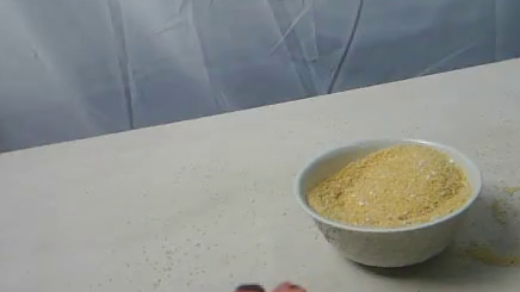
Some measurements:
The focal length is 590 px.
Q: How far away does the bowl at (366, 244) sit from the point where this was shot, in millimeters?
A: 366 millimeters
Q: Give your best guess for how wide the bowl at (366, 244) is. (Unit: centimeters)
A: 11.2 centimeters
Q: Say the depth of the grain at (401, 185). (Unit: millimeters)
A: 409 millimeters
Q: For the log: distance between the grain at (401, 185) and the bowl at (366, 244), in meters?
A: 0.064 meters
